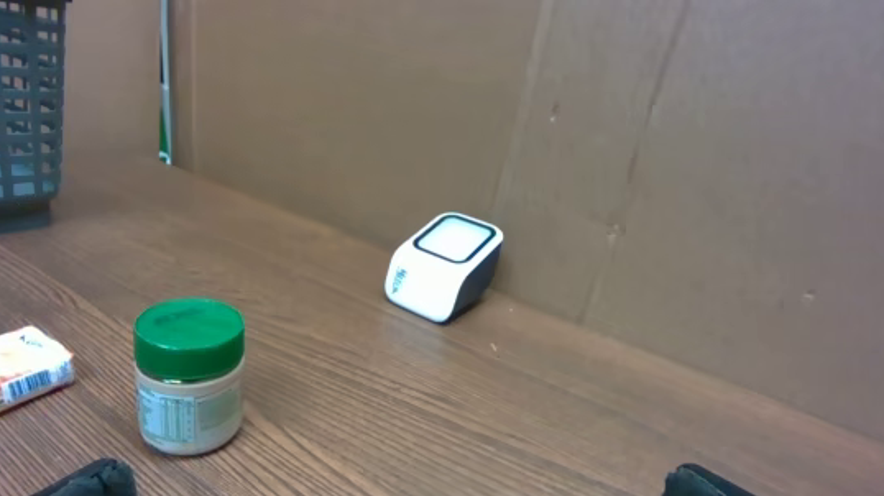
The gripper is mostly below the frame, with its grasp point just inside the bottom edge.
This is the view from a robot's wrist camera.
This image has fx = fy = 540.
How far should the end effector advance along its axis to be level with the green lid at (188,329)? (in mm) Close to 218 millimeters.
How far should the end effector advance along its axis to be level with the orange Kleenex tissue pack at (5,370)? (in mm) Close to 229 millimeters.
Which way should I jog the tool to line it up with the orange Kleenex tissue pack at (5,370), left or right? Should be left.
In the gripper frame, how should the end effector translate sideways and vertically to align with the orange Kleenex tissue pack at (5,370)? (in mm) The gripper should go 275 millimeters left and 124 millimeters down.
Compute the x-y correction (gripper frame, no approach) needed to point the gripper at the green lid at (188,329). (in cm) The alignment correction needed for the green lid at (188,329) in the gripper's frame is 13.9 centimeters left and 8.6 centimeters down.
